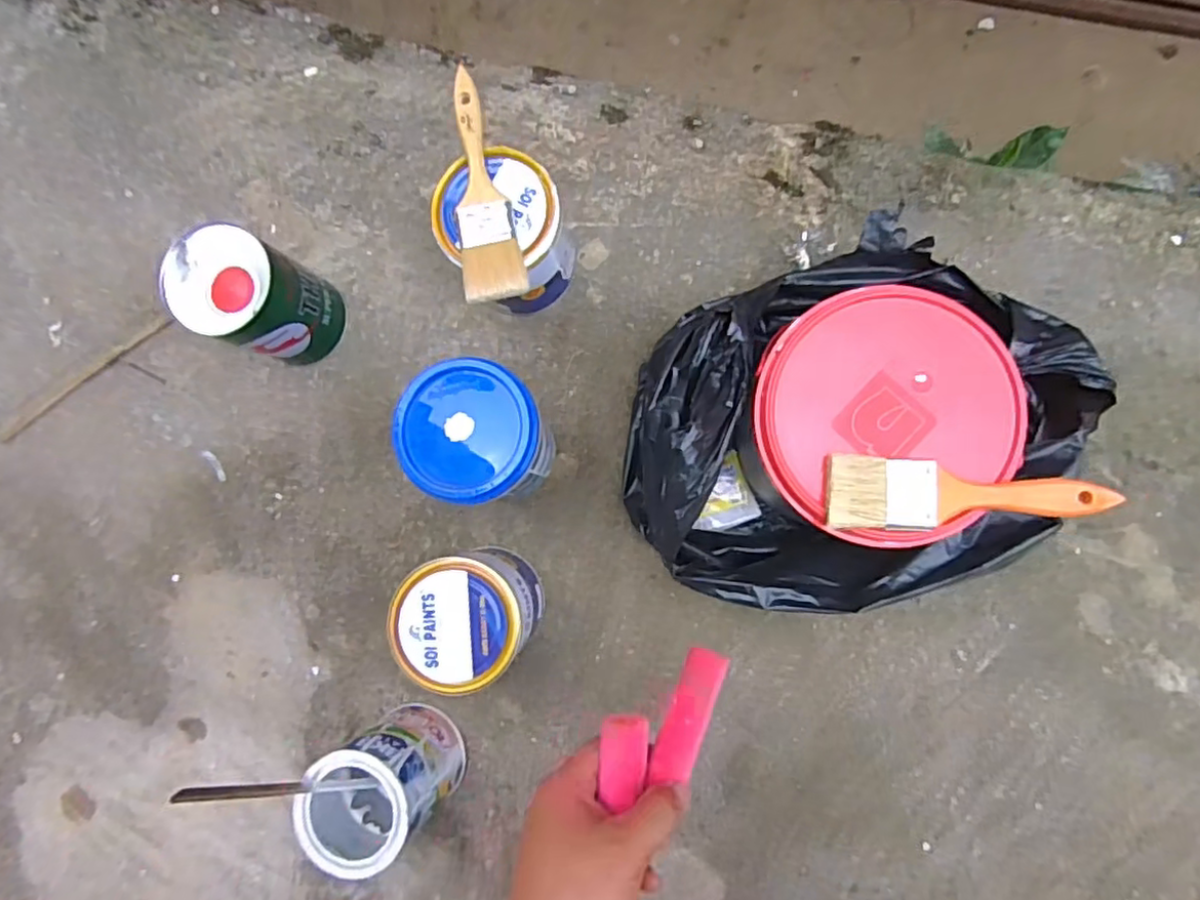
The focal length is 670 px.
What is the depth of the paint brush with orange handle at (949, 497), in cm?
44.7
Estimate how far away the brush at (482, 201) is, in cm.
54.6
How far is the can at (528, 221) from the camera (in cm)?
61.8
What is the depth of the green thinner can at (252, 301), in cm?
63.1
